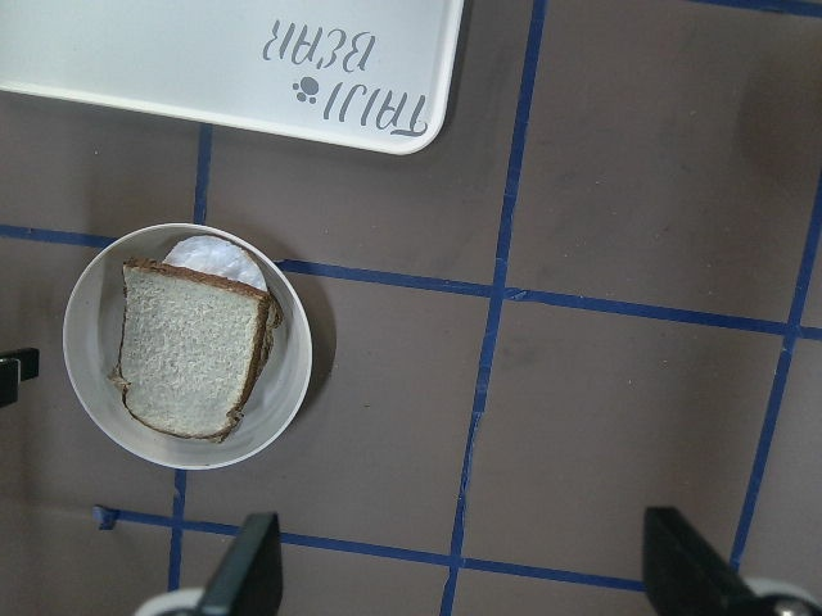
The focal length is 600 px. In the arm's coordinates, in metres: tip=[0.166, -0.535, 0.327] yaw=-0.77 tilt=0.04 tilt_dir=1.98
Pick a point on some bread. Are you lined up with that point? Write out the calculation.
Bread: at (195, 343)
Spot straight below the gripper: (443, 339)
Offset right in the picture ≈ -0.194 m
Offset up in the picture ≈ 0.005 m
Picture right, in the arm's axes = (cos(yaw), sin(yaw)) = (cos(-0.77), sin(-0.77)) = (0.718, -0.696)
Picture up, in the arm's axes = (-sin(yaw), cos(yaw)) = (0.696, 0.718)
Move = offset right × picture right + offset up × picture up = -0.194 × (0.718, -0.696) + 0.005 × (0.696, 0.718) = (-0.136, 0.139) m
Target = tip + move = (0.166, -0.535) + (-0.136, 0.139) = (0.030, -0.396) m
Distance to move = √((-0.136)² + 0.139²) = 0.194 m
Lined up (within 0.02 m)? 0.194 ≥ 0.02, so no
